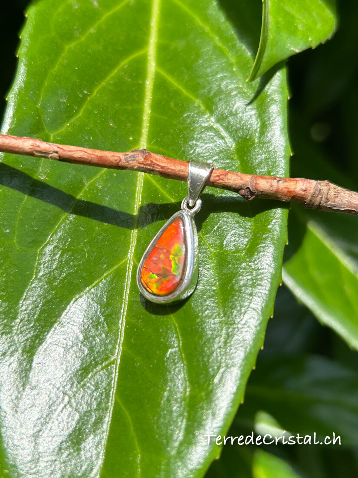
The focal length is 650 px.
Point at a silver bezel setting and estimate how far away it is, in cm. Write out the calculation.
Position in the image: (189, 264)
Opposite edges: (165, 302), (200, 201)
Span in the image = √((200 - 165)² + (302 - 201)²) = 107 px
True span ≈ 2.1 cm
Distance = focal length · true span / span in the image = 650 · 2.1 / 107 = 12.8 cm
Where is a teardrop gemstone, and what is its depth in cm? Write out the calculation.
Position in the image: (166, 261)
Opposite edges: (154, 293), (180, 218)
Span in the image = √((180 - 154)² + (293 - 218)²) = 79 px
True span ≈ 1.6 cm
Distance = focal length · true span / span in the image = 650 · 1.6 / 79 = 13.2 cm
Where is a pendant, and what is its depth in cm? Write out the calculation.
Position in the image: (175, 247)
Opposite edges: (158, 302), (204, 163)
Span in the image = √((204 - 158)² + (302 - 163)²) = 146 px
True span ≈ 2.9 cm
Distance = focal length · true span / span in the image = 650 · 2.9 / 146 = 12.9 cm
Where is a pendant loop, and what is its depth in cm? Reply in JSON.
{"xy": [197, 178], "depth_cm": 12.6}
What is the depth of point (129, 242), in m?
0.134
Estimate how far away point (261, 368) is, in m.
0.182
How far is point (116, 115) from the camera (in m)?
0.138
